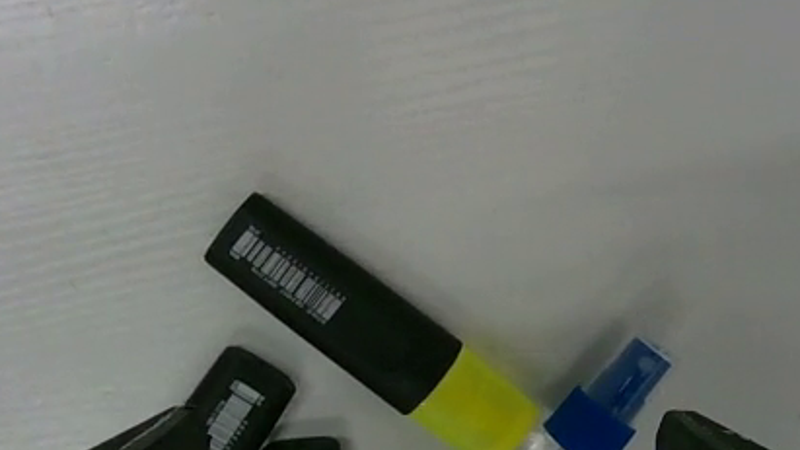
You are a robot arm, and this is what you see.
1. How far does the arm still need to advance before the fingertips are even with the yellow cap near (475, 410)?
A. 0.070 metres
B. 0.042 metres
B
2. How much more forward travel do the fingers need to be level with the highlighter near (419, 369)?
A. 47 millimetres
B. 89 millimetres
A
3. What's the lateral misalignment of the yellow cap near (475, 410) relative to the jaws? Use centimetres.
1.4 centimetres to the right
